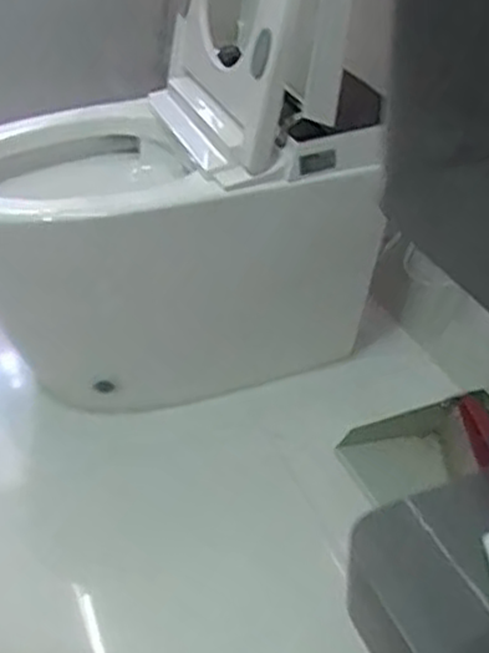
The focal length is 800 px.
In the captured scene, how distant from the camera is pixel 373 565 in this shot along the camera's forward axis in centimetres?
56.6

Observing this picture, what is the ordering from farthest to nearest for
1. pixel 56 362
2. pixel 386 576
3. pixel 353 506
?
pixel 56 362
pixel 353 506
pixel 386 576

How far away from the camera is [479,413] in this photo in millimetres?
1162

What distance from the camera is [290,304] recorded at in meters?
1.259

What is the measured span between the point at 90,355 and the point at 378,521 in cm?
76.7

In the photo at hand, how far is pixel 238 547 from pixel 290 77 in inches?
27.32

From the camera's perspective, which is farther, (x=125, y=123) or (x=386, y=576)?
(x=125, y=123)

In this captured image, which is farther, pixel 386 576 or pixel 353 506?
pixel 353 506

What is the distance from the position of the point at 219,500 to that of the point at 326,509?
0.596ft

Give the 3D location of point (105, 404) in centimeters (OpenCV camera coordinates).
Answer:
(-22.1, 12.5, 129.1)

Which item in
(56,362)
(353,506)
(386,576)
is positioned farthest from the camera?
(56,362)

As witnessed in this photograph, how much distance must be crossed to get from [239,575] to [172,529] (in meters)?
0.143

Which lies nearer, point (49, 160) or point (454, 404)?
point (454, 404)

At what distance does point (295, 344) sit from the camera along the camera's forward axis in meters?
1.275

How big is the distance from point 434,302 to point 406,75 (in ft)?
3.340

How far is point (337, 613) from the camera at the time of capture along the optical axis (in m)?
1.097

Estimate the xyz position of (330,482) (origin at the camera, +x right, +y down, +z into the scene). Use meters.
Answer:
(0.130, 0.236, 1.191)

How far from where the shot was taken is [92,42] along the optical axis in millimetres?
2065

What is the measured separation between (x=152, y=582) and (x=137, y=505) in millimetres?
127

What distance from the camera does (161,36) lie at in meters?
1.936

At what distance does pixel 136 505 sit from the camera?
4.345 feet

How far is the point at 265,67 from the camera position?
3.486ft

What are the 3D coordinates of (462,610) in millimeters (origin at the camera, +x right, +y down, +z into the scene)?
(150, 195, 536)
